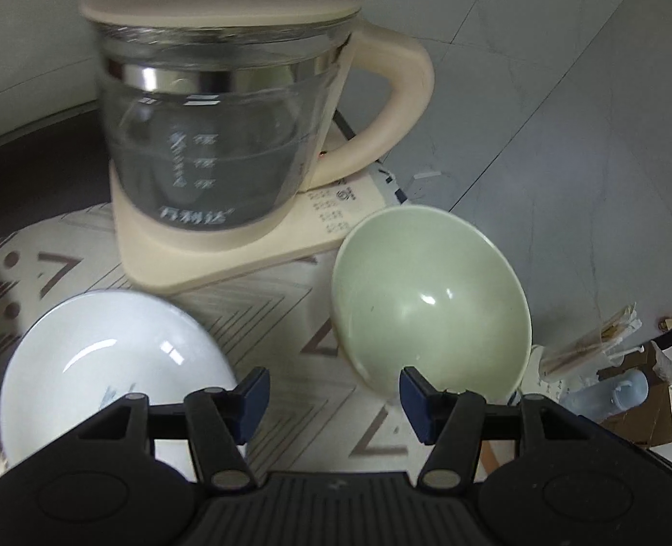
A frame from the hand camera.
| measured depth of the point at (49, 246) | 22 cm |
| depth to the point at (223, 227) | 21 cm |
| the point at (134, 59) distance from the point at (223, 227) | 12 cm |
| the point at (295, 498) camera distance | 5 cm |
